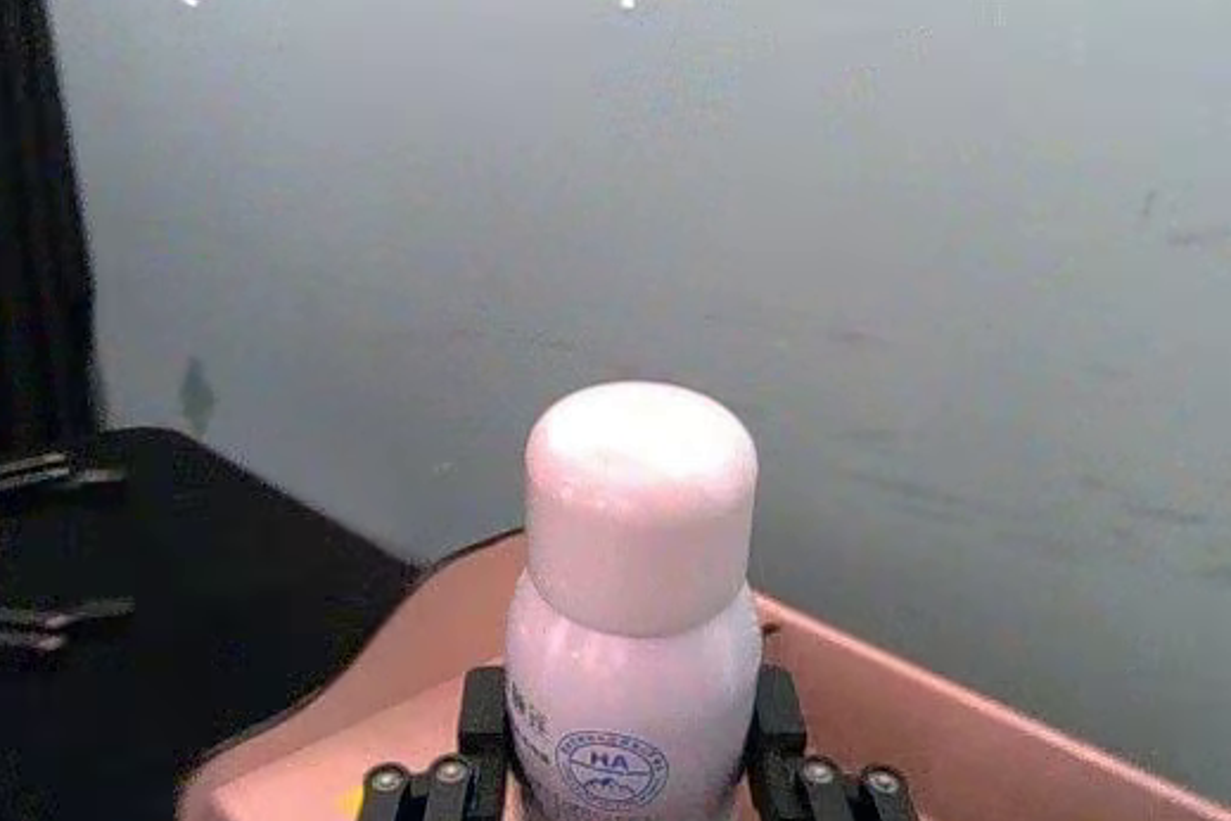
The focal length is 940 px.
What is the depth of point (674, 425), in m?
0.128
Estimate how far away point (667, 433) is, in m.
0.127
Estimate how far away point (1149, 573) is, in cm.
34.0
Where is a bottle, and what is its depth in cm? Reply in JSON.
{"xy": [629, 620], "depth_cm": 12.8}
